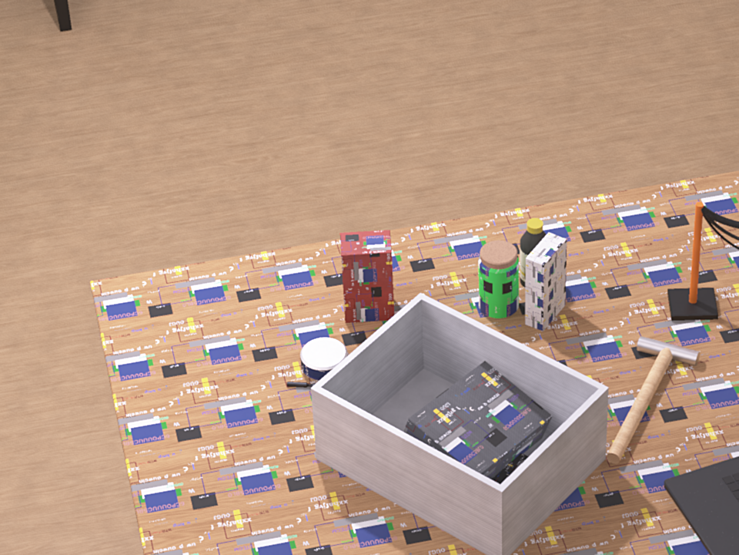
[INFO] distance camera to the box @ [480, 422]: 4.03 metres
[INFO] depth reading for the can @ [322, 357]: 4.25 metres
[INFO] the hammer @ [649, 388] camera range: 4.18 metres
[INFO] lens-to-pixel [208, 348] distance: 4.33 metres
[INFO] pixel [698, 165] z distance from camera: 5.89 metres
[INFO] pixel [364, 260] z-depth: 4.27 metres
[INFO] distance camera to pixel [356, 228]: 5.76 metres
